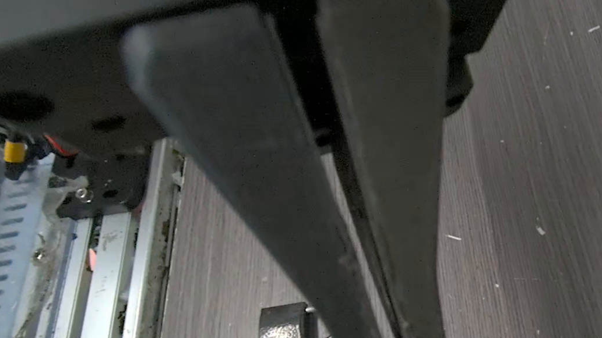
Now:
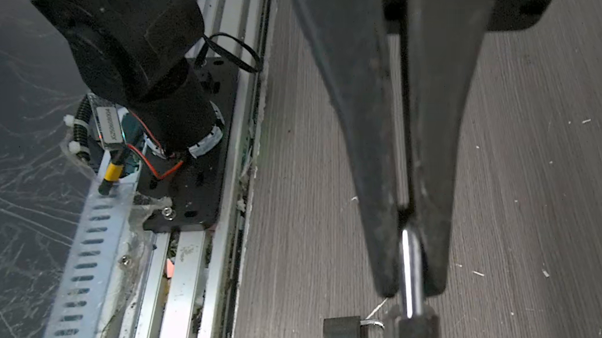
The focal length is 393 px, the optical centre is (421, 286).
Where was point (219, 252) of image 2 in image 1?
[147, 236]
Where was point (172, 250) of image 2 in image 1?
[95, 238]
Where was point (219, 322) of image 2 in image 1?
[146, 319]
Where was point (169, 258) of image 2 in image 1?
[91, 248]
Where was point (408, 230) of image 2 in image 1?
moved
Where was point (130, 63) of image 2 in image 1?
moved
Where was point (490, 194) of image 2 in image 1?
[469, 136]
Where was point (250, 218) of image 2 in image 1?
[182, 192]
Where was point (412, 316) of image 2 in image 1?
moved
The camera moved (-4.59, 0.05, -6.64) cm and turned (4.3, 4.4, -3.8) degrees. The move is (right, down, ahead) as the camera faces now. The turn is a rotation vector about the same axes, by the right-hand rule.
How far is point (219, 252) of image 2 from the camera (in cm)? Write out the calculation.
Same point in image 1: (147, 236)
Lens distortion: small
Without the rotation = (147, 236) rotated by (-4.3, -4.4, 3.8) degrees = (105, 244)
Shift in x = 105 - 219 = -114 px
Pixels from centre = 105 - 421 = -316 px
Depth = (focal length × move right - pixels from centre × move ahead) / shift = (393 × (-4.59) - (-316) × (-6.64)) / (-114) = (-1803.87 - 2098.24) / (-114) = -3902.11 / (-114) = 34.2 cm
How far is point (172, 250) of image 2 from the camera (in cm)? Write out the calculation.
Same point in image 1: (95, 238)
Lens distortion: small
Without the rotation = (95, 238) rotated by (-4.3, -4.4, 3.8) degrees = (47, 242)
Shift in x = 47 - 172 = -125 px
Pixels from centre = 47 - 421 = -374 px
Depth = (focal length × move right - pixels from centre × move ahead) / shift = (393 × (-4.59) - (-374) × (-6.64)) / (-125) = (-1803.87 - 2483.36) / (-125) = -4287.23 / (-125) = 34.3 cm
